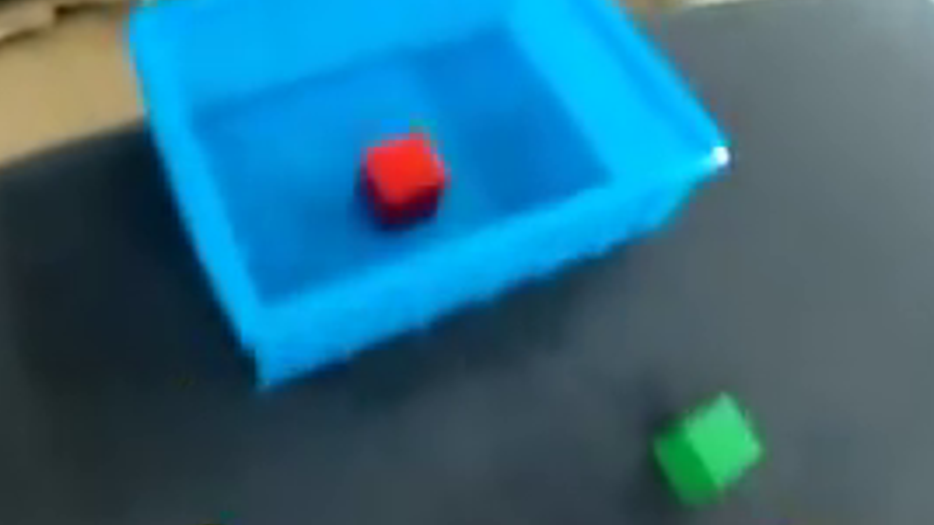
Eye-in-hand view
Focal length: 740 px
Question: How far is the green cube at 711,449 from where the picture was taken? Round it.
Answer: ~30 cm

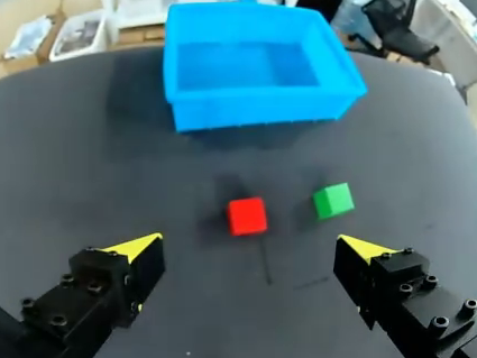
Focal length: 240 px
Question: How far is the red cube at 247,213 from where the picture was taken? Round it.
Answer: ~21 cm

